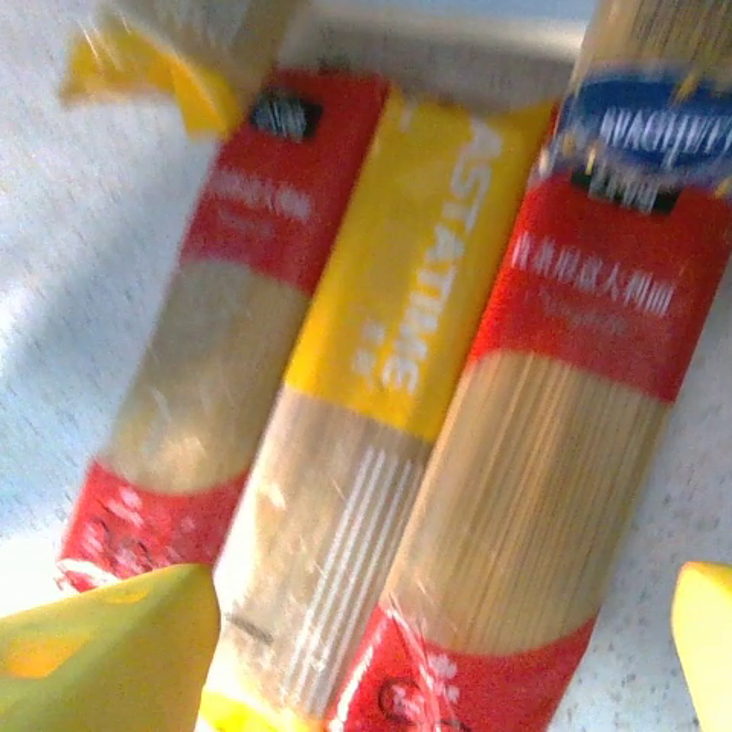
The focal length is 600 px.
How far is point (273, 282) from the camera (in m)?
0.269
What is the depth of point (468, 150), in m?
0.246
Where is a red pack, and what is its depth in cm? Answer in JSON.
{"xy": [275, 194], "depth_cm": 27.2}
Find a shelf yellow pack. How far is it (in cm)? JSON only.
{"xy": [205, 54], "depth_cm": 21.3}
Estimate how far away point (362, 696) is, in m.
0.226
